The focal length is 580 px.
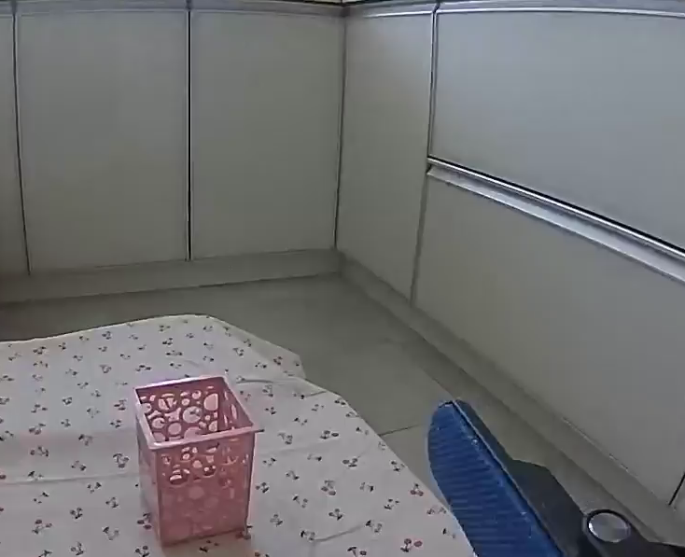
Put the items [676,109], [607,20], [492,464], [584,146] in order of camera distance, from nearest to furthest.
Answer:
[492,464] → [676,109] → [607,20] → [584,146]

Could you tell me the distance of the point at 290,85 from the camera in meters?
1.36

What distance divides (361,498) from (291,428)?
0.368ft

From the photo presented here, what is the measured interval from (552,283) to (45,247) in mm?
1088

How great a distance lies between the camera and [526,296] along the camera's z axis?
0.95 meters

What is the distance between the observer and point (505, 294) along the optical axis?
1.00 meters

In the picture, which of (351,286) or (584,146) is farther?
(351,286)

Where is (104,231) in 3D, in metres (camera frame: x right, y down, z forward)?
(-0.561, -0.110, 1.278)

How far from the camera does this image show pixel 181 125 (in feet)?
4.17

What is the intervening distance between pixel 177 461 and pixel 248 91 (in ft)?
3.69

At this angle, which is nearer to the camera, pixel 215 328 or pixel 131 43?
pixel 215 328

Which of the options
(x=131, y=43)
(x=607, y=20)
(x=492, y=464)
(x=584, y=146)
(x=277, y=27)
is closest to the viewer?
(x=492, y=464)

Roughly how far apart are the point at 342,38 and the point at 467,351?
813 millimetres

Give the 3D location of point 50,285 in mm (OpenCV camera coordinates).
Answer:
(-698, 21, 1263)

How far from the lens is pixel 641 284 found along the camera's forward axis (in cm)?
73.2

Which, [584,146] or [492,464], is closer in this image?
[492,464]

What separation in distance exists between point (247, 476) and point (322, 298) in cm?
110.4

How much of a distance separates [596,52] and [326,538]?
2.368 feet

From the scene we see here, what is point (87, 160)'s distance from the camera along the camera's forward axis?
1194 millimetres

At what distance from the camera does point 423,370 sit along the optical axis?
1.19 metres

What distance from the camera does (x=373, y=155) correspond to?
1.35 m

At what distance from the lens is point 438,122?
43.80 inches

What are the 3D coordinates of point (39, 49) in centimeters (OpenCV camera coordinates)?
(-63.7, -50.3, 105.3)
